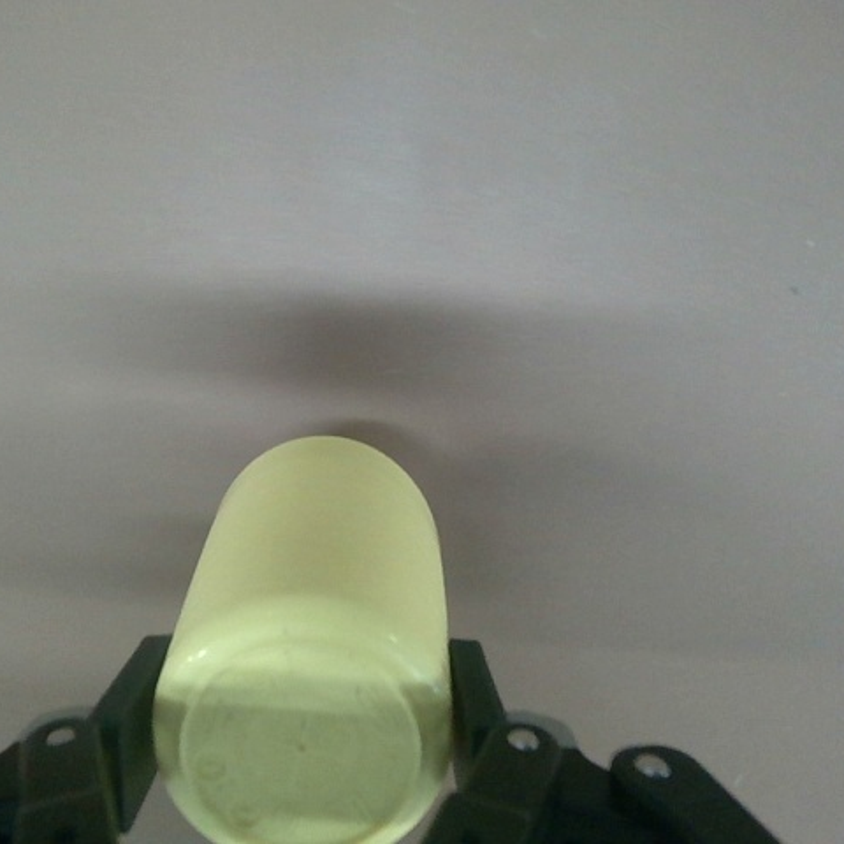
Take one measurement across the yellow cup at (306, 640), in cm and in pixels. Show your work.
Physical size ≈ 5.2 cm
Endpoints: (173, 640), (445, 640)
Size in pixels = 445 − 173 = 272 px
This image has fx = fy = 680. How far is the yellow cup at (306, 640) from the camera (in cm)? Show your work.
Depth = focal length × physical size / size in pixels = 680 × 5.2 / 272 = 13.0 cm
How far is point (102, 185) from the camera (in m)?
0.234
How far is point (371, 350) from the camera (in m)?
0.243
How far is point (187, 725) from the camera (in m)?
0.121
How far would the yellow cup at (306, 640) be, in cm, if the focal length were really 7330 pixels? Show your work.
Depth = focal length × physical size / size in pixels = 7330 × 5.2 / 272 = 140.1 cm
